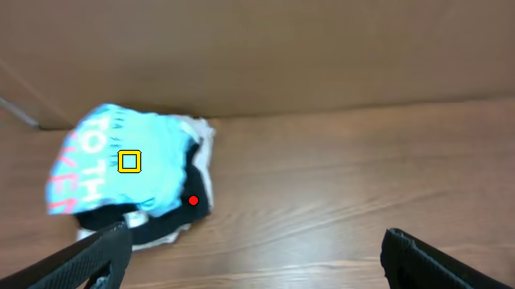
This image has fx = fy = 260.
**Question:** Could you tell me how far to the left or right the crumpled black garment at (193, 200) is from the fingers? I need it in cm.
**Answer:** 12 centimeters to the left.

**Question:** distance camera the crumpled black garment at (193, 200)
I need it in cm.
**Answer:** 47 centimeters.

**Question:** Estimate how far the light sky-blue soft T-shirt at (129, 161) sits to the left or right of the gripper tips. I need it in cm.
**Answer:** 21 centimeters to the left.

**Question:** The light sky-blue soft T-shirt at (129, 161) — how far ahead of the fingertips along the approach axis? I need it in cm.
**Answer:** 29 centimeters.

